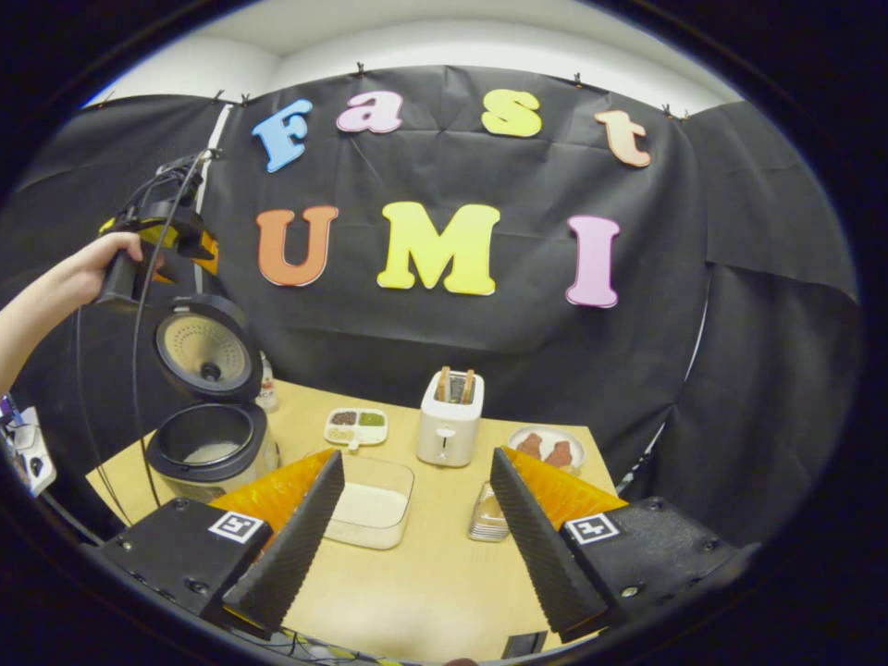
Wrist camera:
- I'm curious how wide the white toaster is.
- 11.6 centimeters.
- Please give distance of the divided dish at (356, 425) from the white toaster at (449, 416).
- 28.7 centimeters.
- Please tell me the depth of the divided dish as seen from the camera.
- 72.7 centimeters.
